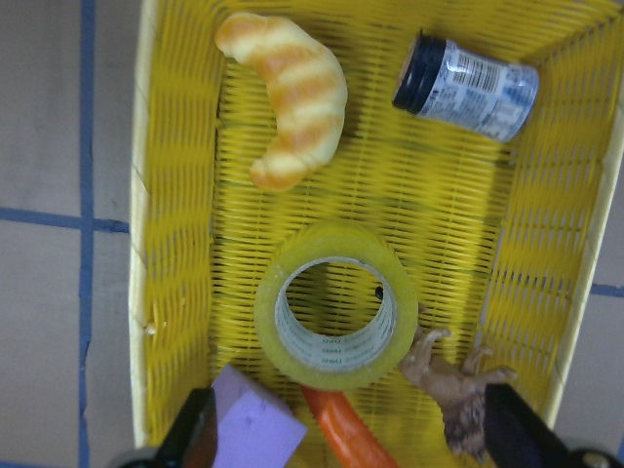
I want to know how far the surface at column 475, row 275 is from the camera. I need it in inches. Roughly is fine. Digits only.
14

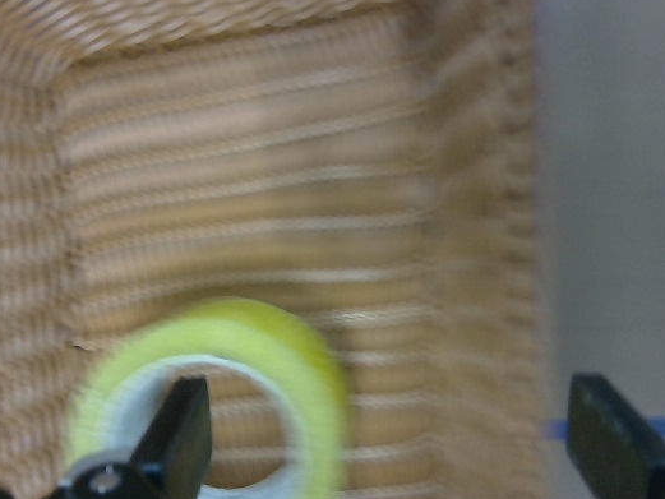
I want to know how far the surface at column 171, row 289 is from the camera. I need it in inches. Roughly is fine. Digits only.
12

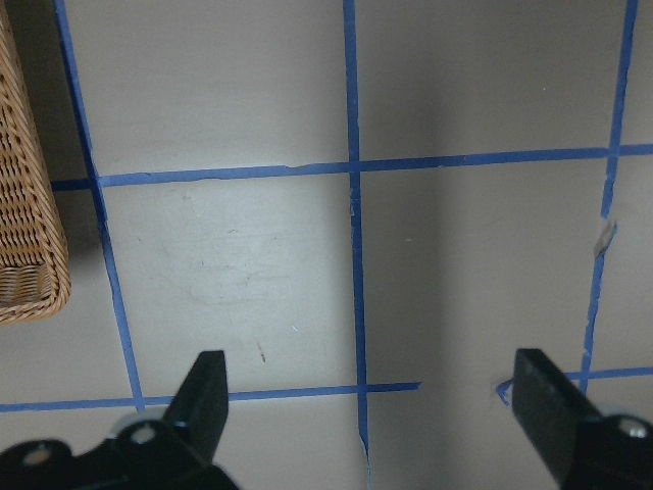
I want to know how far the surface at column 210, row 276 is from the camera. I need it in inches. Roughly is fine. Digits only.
19

